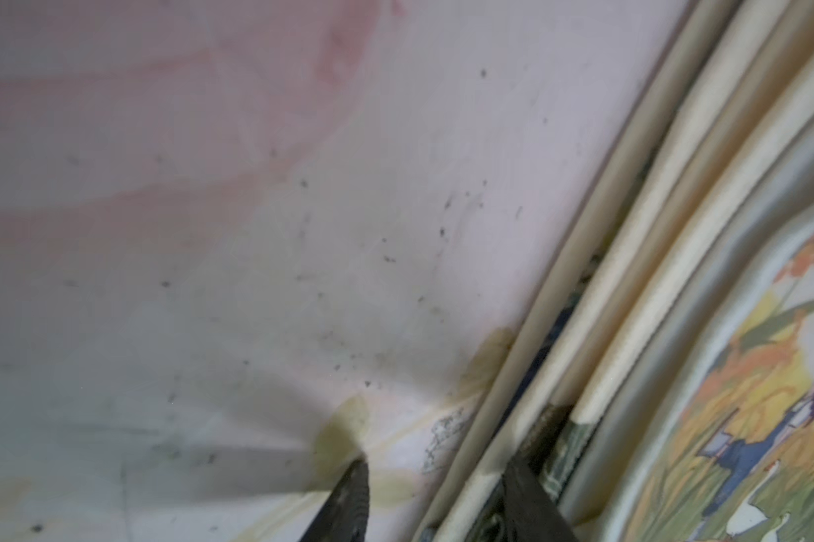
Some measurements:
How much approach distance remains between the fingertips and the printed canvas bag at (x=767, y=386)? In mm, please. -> 37 millimetres.
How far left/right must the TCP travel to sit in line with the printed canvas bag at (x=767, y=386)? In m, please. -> Right 0.128 metres.
